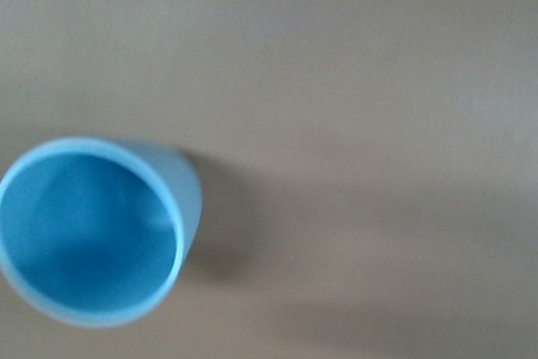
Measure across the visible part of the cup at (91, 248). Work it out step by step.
Physical size ≈ 8.8 cm
Opposite edges: (83, 325), (103, 139)
Size in the image = √((103 − 83)² + (325 − 139)²) = 187 px
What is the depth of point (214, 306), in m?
0.309
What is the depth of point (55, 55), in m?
0.258
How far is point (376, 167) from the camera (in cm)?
28.7
